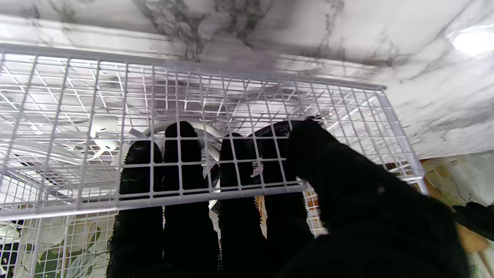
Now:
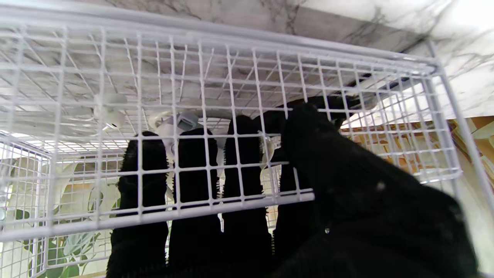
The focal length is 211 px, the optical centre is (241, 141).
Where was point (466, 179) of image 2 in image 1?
hidden
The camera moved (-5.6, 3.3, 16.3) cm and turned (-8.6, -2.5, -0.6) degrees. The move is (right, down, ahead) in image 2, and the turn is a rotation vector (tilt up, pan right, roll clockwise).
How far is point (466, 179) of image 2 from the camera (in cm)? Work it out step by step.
In image 1: hidden, so can't triangulate
Depth ≈ 65.7 cm
